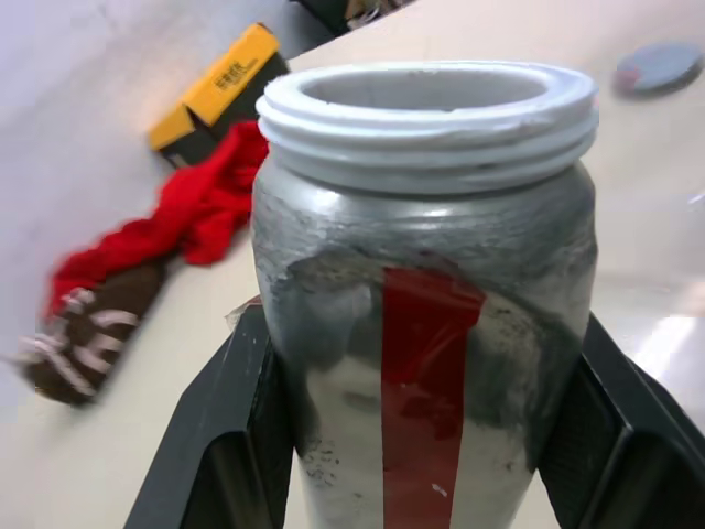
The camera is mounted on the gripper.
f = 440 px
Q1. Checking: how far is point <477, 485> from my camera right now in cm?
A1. ~6.9 cm

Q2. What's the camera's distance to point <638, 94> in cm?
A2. ~30.9 cm

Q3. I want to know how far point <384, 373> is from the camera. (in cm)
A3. ~5.9 cm

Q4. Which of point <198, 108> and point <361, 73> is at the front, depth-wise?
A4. point <361, 73>

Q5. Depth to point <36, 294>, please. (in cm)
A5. ~52.8 cm

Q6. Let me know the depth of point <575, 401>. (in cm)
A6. ~6.5 cm

